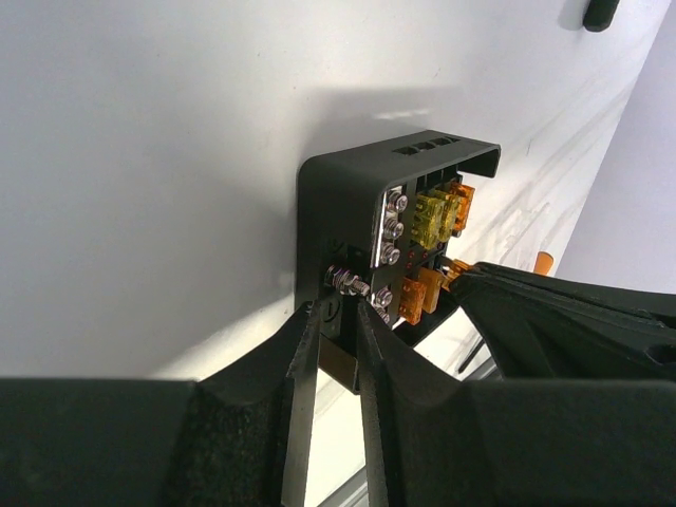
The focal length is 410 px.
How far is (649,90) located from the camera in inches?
21.16

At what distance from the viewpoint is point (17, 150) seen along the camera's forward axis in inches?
2.96

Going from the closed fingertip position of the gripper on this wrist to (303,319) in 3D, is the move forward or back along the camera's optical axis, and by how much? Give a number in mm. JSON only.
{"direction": "back", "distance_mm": 29}

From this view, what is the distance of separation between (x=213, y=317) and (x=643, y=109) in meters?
0.65

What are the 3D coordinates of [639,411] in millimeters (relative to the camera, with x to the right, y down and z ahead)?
(23, 12, 32)

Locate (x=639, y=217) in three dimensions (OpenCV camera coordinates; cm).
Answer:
(42.2, -5.4, 57.4)

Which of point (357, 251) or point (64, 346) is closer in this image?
point (64, 346)

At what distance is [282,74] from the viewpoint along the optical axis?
112 mm

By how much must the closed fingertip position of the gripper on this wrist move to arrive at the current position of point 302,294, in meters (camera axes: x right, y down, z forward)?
(-0.007, -0.004, 0.001)

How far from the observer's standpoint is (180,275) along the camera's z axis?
113 millimetres

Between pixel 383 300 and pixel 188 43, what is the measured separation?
0.10 meters

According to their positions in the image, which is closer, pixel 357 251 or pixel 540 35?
pixel 357 251

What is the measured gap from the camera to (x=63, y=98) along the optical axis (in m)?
0.08

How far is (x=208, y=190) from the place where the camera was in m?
0.11

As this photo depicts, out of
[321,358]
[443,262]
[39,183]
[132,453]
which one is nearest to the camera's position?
[132,453]

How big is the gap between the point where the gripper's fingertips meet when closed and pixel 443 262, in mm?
59

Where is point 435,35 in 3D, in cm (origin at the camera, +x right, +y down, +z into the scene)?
(3.8, -8.5, 15.9)

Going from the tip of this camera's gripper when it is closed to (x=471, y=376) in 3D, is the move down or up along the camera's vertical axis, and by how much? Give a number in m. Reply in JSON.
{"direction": "down", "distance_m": 0.121}

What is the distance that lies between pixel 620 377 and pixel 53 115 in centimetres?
16.7

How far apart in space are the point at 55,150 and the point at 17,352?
0.04 metres

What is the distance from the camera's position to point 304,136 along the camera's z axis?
0.418 feet

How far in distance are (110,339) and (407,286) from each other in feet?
0.34

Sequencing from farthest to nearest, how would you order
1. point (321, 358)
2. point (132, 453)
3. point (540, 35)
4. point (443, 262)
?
point (540, 35) > point (443, 262) > point (321, 358) > point (132, 453)

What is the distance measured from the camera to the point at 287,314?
0.16 metres

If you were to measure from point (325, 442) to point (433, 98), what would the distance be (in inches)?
7.32

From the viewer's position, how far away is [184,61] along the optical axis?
9.1 cm
